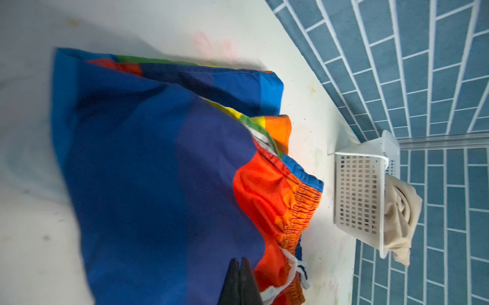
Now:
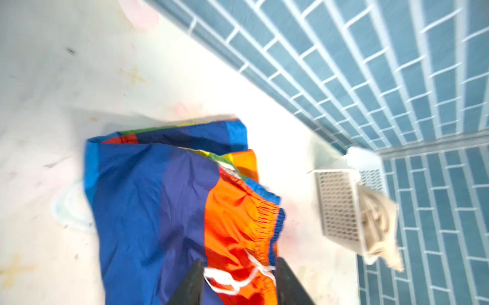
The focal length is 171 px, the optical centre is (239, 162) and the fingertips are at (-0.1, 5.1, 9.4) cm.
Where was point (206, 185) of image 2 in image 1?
[235, 160]
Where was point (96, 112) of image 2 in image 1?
[76, 17]
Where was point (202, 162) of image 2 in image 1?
[234, 127]
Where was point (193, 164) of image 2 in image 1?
[222, 129]
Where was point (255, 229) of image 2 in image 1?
[289, 219]
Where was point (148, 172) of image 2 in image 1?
[157, 126]
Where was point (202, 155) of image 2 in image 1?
[232, 116]
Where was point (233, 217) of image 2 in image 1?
[264, 204]
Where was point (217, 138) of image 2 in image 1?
[246, 92]
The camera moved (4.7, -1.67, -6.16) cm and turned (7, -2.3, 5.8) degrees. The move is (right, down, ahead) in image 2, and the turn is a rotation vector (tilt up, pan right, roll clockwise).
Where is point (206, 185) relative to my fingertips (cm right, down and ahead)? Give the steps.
Match in image 1: (235, 160)
Lens distortion: small
With the camera's turn undone = (235, 160) rotated by (-7, 2.3, -5.8) degrees = (243, 181)
Parallax in x = 243 − 206 = 37 px
Pixels from centre = 243 − 239 = 4 px
Depth = (focal length × move right − pixels from centre × move ahead) / parallax = (171 × 4.7 − 4 × (-6.16)) / 37 = (803.7 − (-24.64)) / 37 = 828.34 / 37 = 22.4 cm
Right of the camera ≈ -4.3 cm
Down from the camera ≈ 2.7 cm
Offset = (right, down, depth) − fingertips = (-4.3, 2.7, 22.4) − (-0.1, 5.1, 9.4) = (-4.2, -2.4, 13.0) cm
Would the fingertips close on that exact spot? no
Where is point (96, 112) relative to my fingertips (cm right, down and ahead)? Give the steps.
Match in image 1: (76, 17)
Lens distortion: small
With the camera's turn undone = (76, 17) rotated by (-7, 2.3, -5.8) degrees = (90, 68)
Parallax in y = 68 − 112 = -44 px
Pixels from centre = 68 − 162 = -94 px
Depth = (focal length × move down − pixels from centre × move ahead) / parallax = (171 × (-1.67) − (-94) × (-6.16)) / (-44) = (-285.57 − 579.04) / (-44) = -864.61 / (-44) = 19.7 cm
Right of the camera ≈ -16.4 cm
Down from the camera ≈ -5.5 cm
Offset = (right, down, depth) − fingertips = (-16.4, -5.5, 19.7) − (-0.1, 5.1, 9.4) = (-16.3, -10.6, 10.3) cm
Would the fingertips close on that exact spot? no
